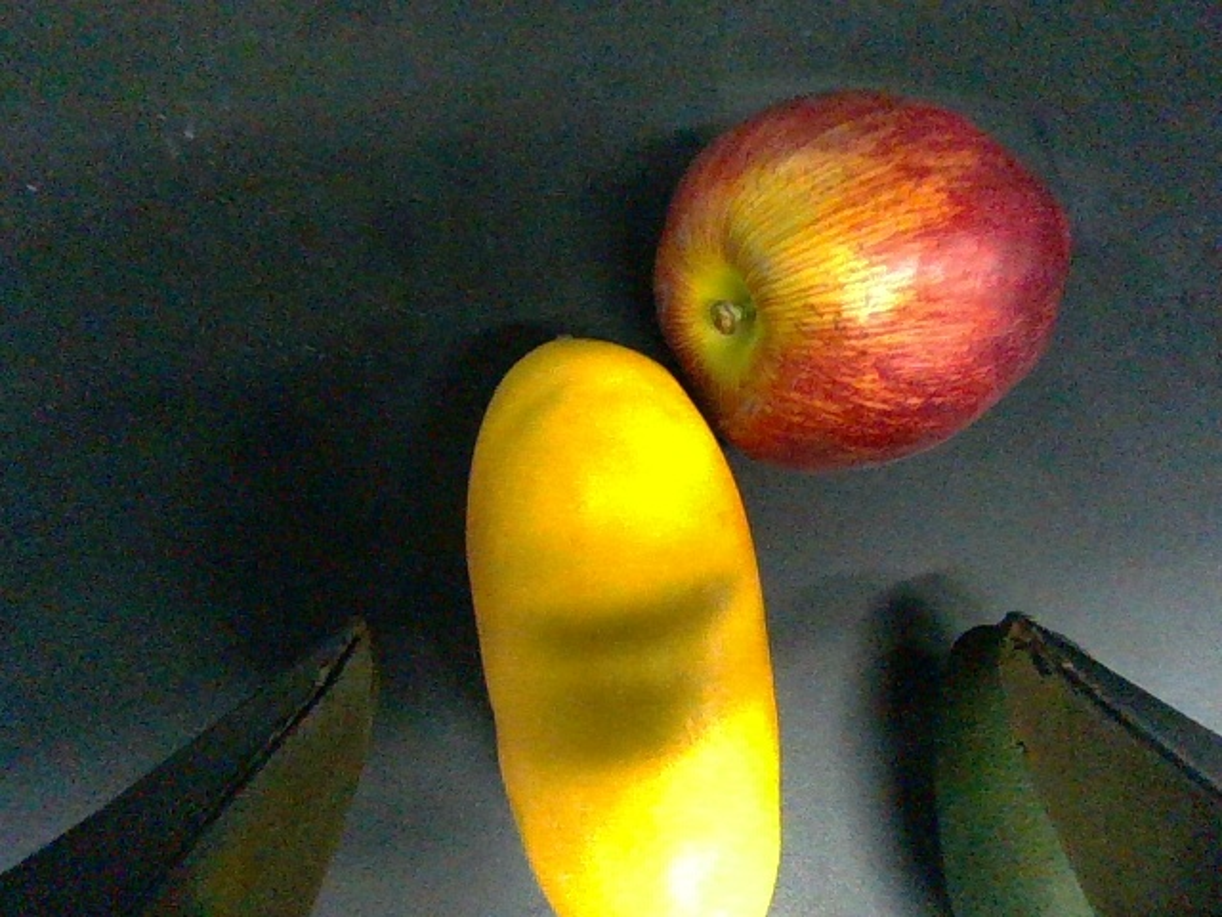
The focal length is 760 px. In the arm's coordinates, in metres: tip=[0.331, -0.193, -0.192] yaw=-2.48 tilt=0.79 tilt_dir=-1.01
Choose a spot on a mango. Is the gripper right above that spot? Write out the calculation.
Mango: pixel (621, 633)
Spot straight below the gripper: (647, 642)
Error right in the image ~ -0.004 m
Error up in the image ~ 0.001 m
Image right, in the arm's axes = (cos(yaw), sin(yaw)) = (cos(-2.48), sin(-2.48)) = (-0.789, -0.614)
Image up, in the arm's axes = (-sin(yaw), cos(yaw)) = (0.614, -0.789)
Move = error right * image right + error up * image up = -0.004 * (-0.789, -0.614) + 0.001 * (0.614, -0.789) = (0.004, 0.002) m
New position = tip + move = (0.331, -0.193) + (0.004, 0.002) = (0.335, -0.191) m
Length of the move = sqrt(0.004**2 + 0.002**2) = 0.004 m
Lined up (within 0.02 m)? 0.004 < 0.02, so yes
